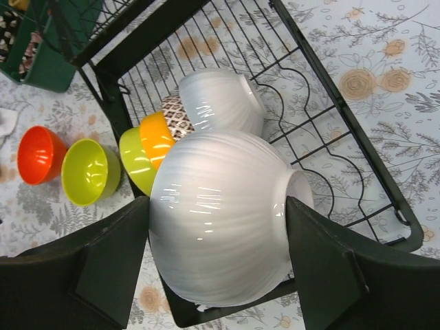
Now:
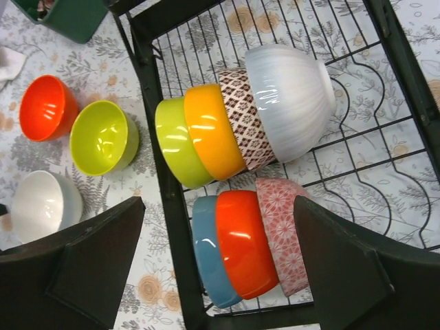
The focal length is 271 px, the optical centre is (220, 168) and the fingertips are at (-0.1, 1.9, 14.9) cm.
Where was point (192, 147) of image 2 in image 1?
[152, 165]
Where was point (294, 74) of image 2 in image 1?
[219, 91]
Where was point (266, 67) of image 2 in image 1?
[196, 89]
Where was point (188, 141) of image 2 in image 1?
[148, 160]
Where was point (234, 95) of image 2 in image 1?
[174, 117]
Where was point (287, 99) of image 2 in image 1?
[217, 112]
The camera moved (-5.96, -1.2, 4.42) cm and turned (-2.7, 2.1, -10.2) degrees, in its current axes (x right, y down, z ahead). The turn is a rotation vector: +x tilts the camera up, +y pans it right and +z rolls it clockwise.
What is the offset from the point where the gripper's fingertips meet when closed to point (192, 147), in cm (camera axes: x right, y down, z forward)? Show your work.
Match in image 1: (152, 165)
Lens distortion: small
Without the rotation = (152, 165) rotated by (2.7, -2.1, 10.2) degrees = (144, 139)
Shift in x = 144 − 192 = -48 px
Pixels from centre = 144 − 220 = -76 px
Depth = (focal length × move right − pixels from centre × move ahead) ÷ shift = (271 × (-5.96) − (-76) × 4.42) ÷ (-48) = (-1615.16 − (-335.92)) ÷ (-48) = -1279.24 ÷ (-48) = 26.7 cm
Right of the camera = (x − centre x) × depth ÷ focal length = (192 − 220) × 26.7 ÷ 271 = -2.8 cm
Down from the camera = (y − centre y) × depth ÷ focal length = (147 − 168) × 26.7 ÷ 271 = -2.1 cm
From the fingertips = (right, down, depth) − fingertips = (-2.8, -2.1, 26.7) − (-0.1, 1.9, 14.9) = (-2.7, -4.0, 11.8) cm
Between the fingers? no
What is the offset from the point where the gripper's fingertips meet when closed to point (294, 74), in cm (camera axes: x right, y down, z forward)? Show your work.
Match in image 1: (219, 91)
Lens distortion: small
Without the rotation = (219, 91) rotated by (2.7, -2.1, 10.2) degrees = (224, 77)
Shift in x = 224 − 294 = -70 px
Pixels from centre = 224 − 220 = 4 px
Depth = (focal length × move right − pixels from centre × move ahead) ÷ shift = (271 × (-5.96) − 4 × 4.42) ÷ (-70) = (-1615.16 − 17.68) ÷ (-70) = -1632.84 ÷ (-70) = 23.3 cm
Right of the camera = (x − centre x) × depth ÷ focal length = (294 − 220) × 23.3 ÷ 271 = 6.4 cm
Down from the camera = (y − centre y) × depth ÷ focal length = (74 − 168) × 23.3 ÷ 271 = -8.1 cm
From the fingertips = (right, down, depth) − fingertips = (6.4, -8.1, 23.3) − (-0.1, 1.9, 14.9) = (6.5, -10.0, 8.4) cm
Between the fingers? no
